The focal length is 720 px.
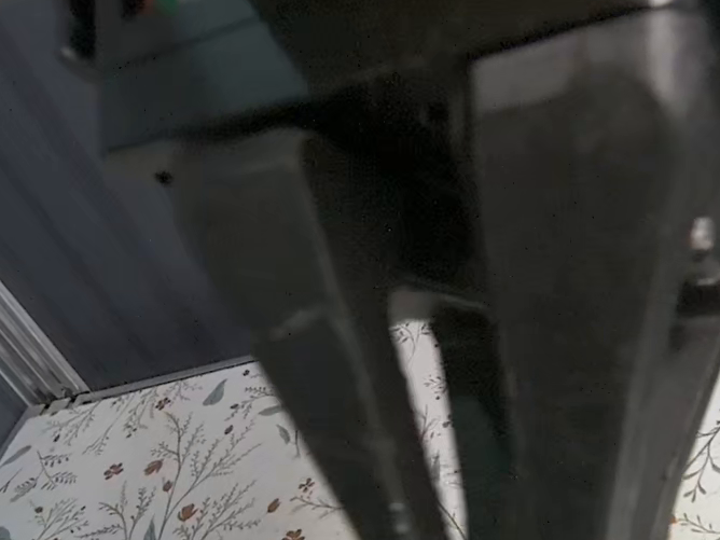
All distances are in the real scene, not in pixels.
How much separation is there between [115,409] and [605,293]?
0.715 meters

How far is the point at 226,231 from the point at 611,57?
46 millimetres

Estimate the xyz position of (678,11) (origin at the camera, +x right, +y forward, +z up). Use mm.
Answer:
(27, 60, 20)

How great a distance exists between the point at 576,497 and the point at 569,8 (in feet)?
0.145

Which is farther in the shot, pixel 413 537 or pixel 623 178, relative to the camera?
pixel 413 537

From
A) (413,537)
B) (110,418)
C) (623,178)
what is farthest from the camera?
(110,418)

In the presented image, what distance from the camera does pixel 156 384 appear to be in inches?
29.32

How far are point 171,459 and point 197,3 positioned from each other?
583mm

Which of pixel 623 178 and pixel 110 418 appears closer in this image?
pixel 623 178

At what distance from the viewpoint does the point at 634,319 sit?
0.065 meters

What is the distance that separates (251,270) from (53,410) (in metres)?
0.783

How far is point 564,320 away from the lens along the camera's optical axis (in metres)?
0.068

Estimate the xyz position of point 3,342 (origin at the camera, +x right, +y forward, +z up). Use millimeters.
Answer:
(-341, 815, -76)

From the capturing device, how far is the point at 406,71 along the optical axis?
2.93 inches

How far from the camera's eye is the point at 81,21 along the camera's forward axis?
10.7 cm

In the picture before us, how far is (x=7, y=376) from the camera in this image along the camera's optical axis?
2.703 feet

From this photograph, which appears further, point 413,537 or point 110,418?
point 110,418

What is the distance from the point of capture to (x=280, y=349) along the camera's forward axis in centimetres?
8.9

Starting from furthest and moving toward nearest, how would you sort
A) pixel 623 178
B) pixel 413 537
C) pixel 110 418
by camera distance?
1. pixel 110 418
2. pixel 413 537
3. pixel 623 178

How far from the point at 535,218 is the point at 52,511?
2.148ft

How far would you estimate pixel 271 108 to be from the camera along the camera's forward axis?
84mm

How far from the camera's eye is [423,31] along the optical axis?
7.2cm

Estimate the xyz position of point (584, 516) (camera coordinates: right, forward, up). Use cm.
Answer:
(2.4, 7.2, -2.5)
